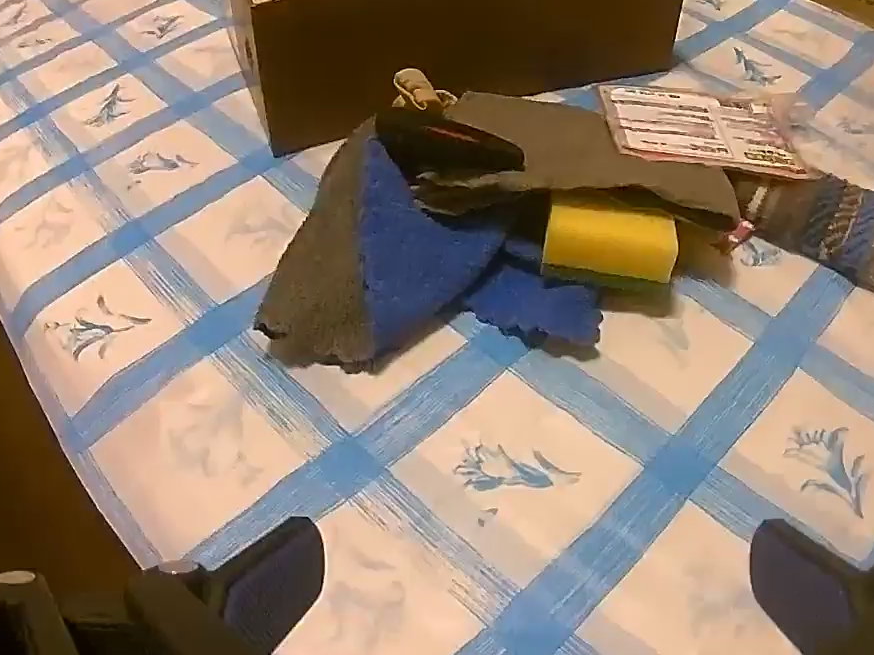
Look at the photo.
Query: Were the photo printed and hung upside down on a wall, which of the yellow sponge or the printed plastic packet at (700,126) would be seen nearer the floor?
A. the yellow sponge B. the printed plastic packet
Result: B.
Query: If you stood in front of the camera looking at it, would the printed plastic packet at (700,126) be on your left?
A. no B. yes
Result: B.
